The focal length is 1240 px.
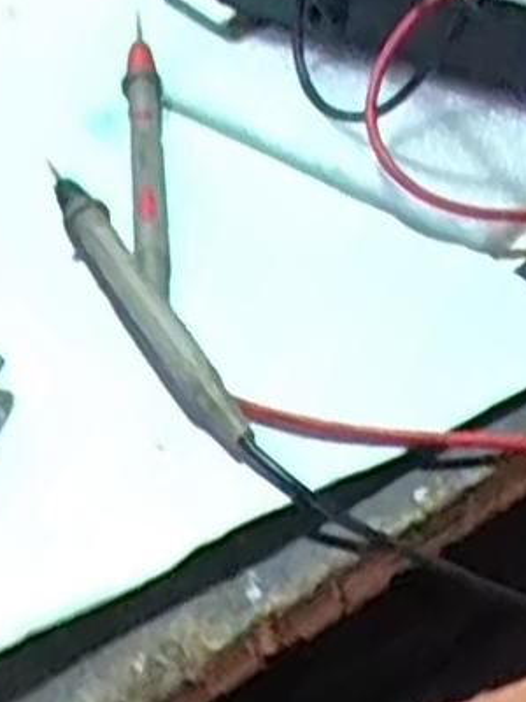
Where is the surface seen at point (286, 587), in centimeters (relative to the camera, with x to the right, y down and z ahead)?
(0.5, 5.4, 28.2)

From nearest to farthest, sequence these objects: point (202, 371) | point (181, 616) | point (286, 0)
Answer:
1. point (181, 616)
2. point (202, 371)
3. point (286, 0)

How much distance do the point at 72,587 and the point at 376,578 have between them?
0.230 ft

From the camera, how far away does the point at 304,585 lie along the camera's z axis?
11.12 inches

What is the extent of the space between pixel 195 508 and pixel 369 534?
1.61 inches

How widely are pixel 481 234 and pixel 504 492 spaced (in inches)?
3.07

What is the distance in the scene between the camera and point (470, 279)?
0.34 m

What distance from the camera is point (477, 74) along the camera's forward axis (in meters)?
0.38

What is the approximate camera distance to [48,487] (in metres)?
0.31

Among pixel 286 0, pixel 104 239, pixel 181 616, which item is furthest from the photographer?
pixel 286 0

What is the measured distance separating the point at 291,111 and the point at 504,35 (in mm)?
69

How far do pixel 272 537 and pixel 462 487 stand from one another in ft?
0.15

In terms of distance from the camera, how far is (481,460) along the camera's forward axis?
29.7cm

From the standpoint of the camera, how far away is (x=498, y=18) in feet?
1.19

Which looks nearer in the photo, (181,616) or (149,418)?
(181,616)

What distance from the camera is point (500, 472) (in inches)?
11.89

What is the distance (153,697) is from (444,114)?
199mm

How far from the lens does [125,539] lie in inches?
11.45

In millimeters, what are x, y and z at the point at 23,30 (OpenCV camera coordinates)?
(-84, -113, 460)

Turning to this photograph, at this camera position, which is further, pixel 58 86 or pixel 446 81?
pixel 58 86

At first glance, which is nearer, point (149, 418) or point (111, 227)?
point (149, 418)

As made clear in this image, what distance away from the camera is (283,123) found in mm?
391

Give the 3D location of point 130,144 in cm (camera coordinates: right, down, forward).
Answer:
(-4.1, -6.4, 39.8)
